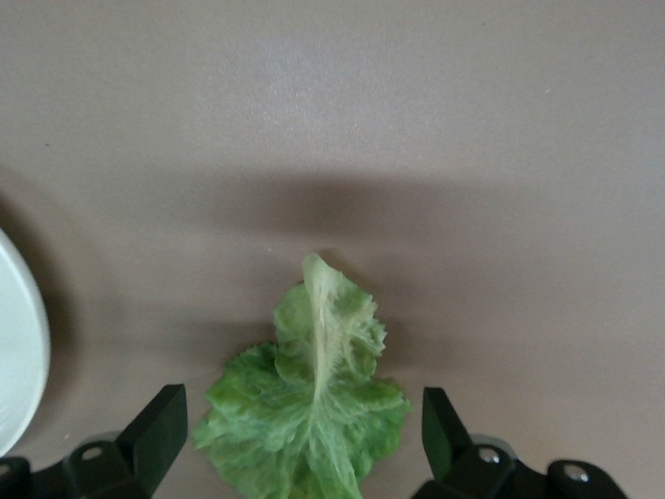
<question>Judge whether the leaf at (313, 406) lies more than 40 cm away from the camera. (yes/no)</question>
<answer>no</answer>
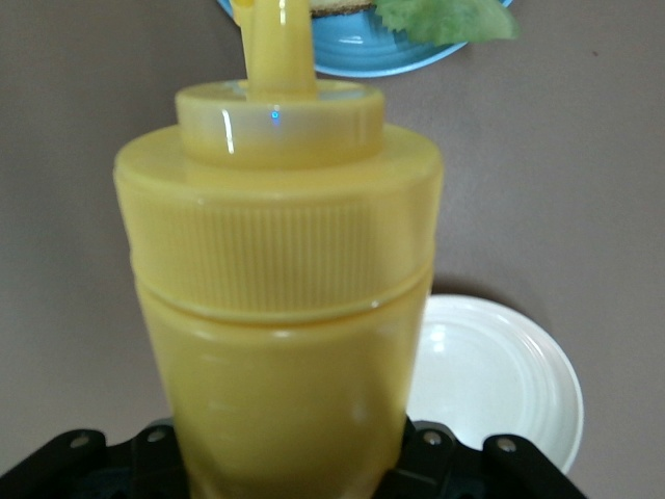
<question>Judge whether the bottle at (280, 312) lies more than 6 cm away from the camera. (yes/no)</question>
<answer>yes</answer>
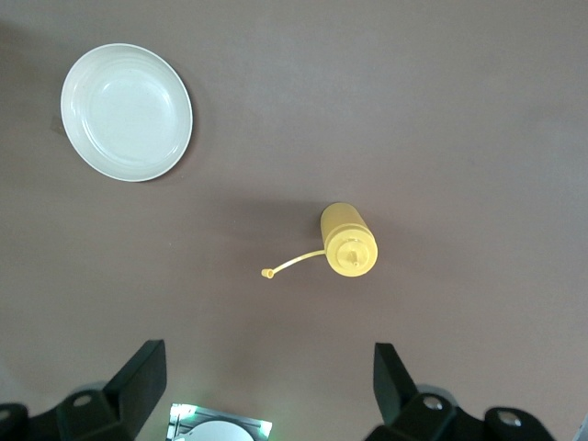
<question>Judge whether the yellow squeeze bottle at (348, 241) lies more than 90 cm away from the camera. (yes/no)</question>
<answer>no</answer>
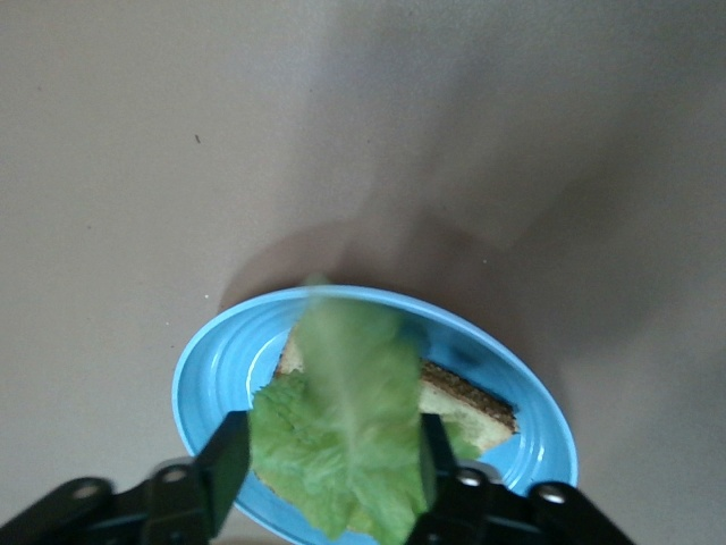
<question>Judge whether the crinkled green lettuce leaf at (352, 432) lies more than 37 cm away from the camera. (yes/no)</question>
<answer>no</answer>
